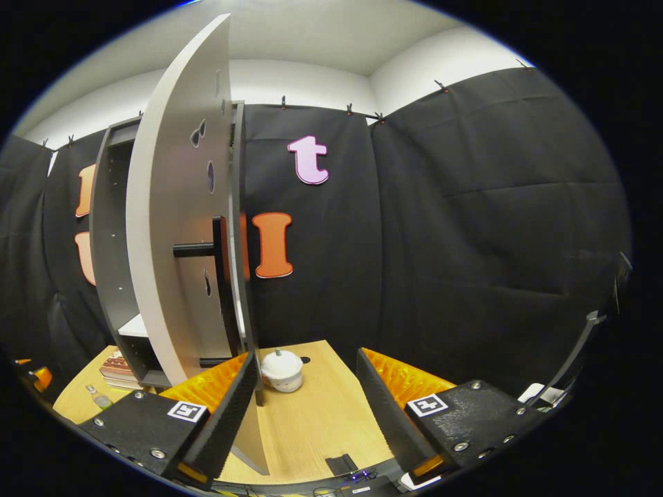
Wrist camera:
What distance separates the spot at pixel 409,237 from the camera?
Looks like 470 mm.
how far between the spot at pixel 299,123 and the spot at pixel 405,109
It's about 263 mm.
dist the spot at pixel 432,215 to the spot at pixel 317,386?
They're about 419 mm apart.
Tell me how far into the scene the spot at pixel 317,386 sits, measured from the camera.
Looks like 299 mm.
Please give distance of the spot at pixel 474,227 from the spot at pixel 409,237.
Estimated: 167 mm.
